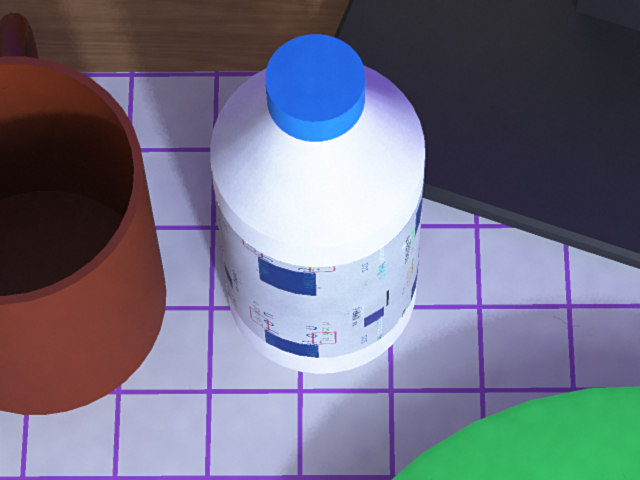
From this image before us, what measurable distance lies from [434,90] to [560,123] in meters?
0.05

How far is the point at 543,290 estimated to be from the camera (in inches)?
31.33

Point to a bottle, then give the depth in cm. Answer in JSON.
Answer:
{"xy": [319, 207], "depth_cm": 68.0}

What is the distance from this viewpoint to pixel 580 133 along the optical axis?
0.81 m

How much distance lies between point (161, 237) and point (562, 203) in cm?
14.7

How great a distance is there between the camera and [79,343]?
28.82 inches

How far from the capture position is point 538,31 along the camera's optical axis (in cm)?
83.0

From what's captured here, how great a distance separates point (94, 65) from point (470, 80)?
14.3cm

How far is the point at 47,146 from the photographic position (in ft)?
2.56

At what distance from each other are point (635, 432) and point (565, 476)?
0.03 metres

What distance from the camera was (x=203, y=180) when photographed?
81.7 cm

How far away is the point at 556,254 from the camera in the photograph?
31.56 inches

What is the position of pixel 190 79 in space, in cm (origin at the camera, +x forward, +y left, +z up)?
(83.5, 4.9, 6.1)

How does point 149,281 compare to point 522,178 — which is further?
point 522,178

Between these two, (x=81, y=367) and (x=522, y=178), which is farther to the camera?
(x=522, y=178)

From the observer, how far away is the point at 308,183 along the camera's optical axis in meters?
0.68

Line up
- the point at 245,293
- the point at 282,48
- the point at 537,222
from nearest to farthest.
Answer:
1. the point at 282,48
2. the point at 245,293
3. the point at 537,222

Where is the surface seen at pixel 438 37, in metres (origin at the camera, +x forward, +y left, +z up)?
(0.830, -0.045, 0.076)
